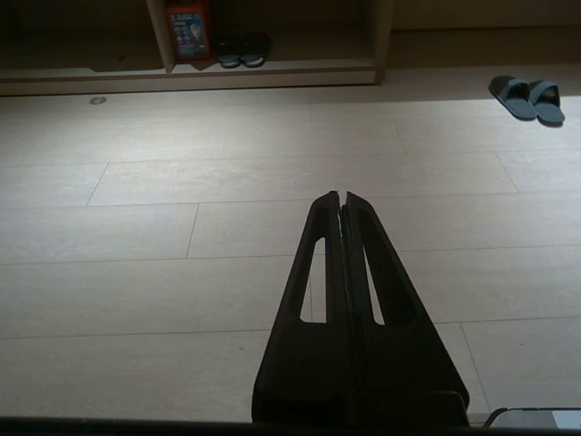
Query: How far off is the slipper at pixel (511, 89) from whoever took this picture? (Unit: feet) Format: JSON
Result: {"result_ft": 4.6}
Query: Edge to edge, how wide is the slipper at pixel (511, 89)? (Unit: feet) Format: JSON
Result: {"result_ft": 0.4}
